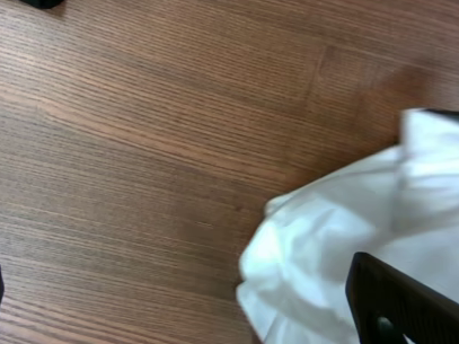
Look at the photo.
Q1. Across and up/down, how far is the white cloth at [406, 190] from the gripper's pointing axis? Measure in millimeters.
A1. The in-plane displacement from the gripper axis to the white cloth at [406, 190] amounts to 151 mm to the right and 61 mm down.

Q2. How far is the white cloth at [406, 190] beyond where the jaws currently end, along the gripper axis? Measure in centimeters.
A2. 12.9 cm along the approach axis.

